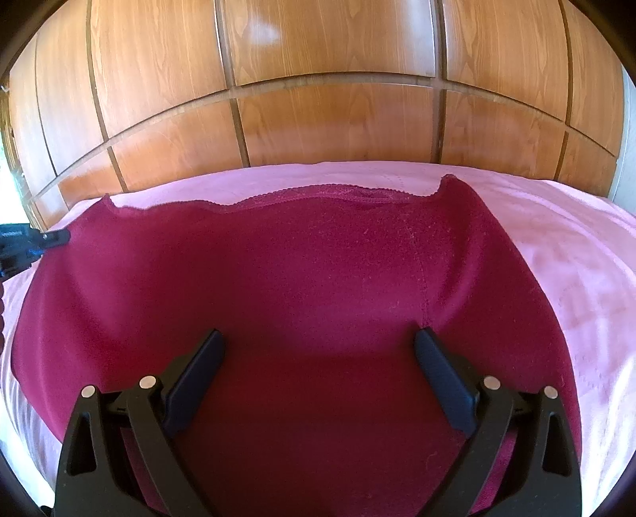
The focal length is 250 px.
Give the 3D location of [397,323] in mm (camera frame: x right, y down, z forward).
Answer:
(41, 28, 120)

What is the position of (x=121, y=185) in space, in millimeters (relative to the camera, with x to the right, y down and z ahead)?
(-576, -243, 518)

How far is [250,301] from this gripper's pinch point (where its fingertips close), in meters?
0.042

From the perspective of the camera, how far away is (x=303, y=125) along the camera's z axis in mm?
443

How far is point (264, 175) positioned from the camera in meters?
0.431

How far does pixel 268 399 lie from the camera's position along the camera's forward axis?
0.100 meters

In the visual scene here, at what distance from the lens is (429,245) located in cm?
13.3

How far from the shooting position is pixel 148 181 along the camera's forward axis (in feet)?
1.709

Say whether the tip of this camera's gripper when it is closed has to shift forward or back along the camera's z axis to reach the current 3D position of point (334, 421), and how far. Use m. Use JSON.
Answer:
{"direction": "back", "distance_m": 0.037}

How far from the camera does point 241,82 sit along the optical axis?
0.361 m

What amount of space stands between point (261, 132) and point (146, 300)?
1.456 ft

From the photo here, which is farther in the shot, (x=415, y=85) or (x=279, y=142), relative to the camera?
(x=279, y=142)

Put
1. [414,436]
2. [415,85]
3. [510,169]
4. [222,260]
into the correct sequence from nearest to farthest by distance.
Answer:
[414,436], [222,260], [415,85], [510,169]

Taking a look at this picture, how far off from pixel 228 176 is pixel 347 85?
0.976 ft

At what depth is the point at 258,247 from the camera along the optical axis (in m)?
0.143

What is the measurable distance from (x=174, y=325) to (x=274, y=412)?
78mm

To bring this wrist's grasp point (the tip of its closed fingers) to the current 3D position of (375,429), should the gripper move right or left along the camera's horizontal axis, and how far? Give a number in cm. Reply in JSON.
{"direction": "right", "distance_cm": 2.3}

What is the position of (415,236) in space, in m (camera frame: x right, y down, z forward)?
(0.057, -0.019, 0.136)

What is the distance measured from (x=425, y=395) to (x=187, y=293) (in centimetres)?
14.1

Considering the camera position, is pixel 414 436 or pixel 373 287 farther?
pixel 373 287

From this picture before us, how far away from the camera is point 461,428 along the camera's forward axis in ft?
0.198

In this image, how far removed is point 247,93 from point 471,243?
0.477 m

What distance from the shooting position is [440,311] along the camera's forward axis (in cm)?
12.1

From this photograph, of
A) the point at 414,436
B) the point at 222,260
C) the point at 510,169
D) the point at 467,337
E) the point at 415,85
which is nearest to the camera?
the point at 414,436

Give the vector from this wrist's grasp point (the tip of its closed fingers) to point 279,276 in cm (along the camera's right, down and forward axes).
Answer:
(-2.2, -3.2, 0.5)

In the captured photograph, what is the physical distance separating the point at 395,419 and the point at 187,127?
0.603 metres

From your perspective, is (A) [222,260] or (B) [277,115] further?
(B) [277,115]
